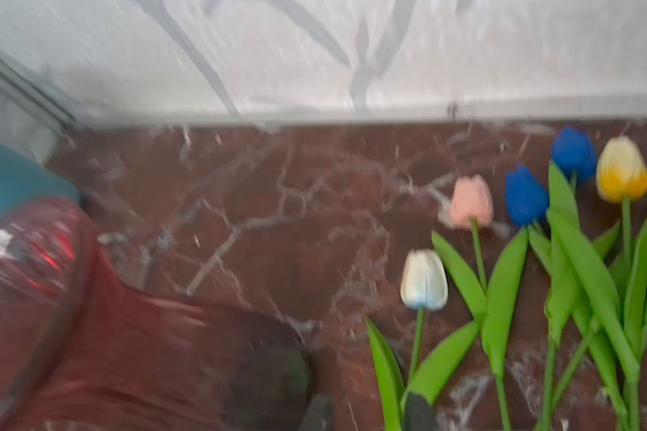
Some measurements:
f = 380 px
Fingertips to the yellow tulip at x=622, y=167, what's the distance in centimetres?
About 27.5 cm.

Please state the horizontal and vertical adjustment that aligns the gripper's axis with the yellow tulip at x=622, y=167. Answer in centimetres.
The alignment correction needed for the yellow tulip at x=622, y=167 in the tool frame is 19.3 cm to the right and 2.3 cm down.

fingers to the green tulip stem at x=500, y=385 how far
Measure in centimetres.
Estimated at 21.0 cm.

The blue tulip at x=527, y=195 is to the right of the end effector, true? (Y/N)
Y

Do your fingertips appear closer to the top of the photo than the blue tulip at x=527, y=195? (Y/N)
N.

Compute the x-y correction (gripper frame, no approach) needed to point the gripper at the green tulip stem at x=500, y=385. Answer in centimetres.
Move 9.7 cm to the right and 14.3 cm down.

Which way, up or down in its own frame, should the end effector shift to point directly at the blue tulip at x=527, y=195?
For pointing at the blue tulip at x=527, y=195, the required vertical shift in gripper coordinates is down.

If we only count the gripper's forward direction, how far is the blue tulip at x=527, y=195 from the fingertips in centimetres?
20.6 cm more.

